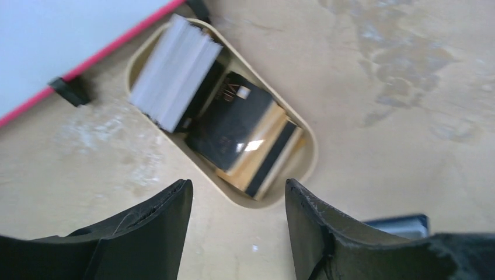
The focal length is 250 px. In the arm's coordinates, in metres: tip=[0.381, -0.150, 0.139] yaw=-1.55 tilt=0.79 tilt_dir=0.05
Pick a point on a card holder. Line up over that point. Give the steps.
Card holder: pixel (297, 168)
Where the gripper would land: (246, 162)
Error right in the picture ≈ 0.056 m
Error up in the picture ≈ -0.009 m
Picture right, in the arm's axes = (cos(yaw), sin(yaw)) = (cos(-1.55), sin(-1.55)) = (0.021, -1.000)
Picture up, in the arm's axes = (-sin(yaw), cos(yaw)) = (1.000, 0.021)
Move = error right * picture right + error up * picture up = 0.056 * (0.021, -1.000) + (-0.009) * (1.000, 0.021) = (-0.008, -0.056) m
New position = tip + move = (0.381, -0.150) + (-0.008, -0.056) = (0.373, -0.206) m
Distance to move = sqrt((-0.008)^2 + (-0.056)^2) = 0.057 m
Already lined up (within 0.02 m)? 0.057 >= 0.02, so no
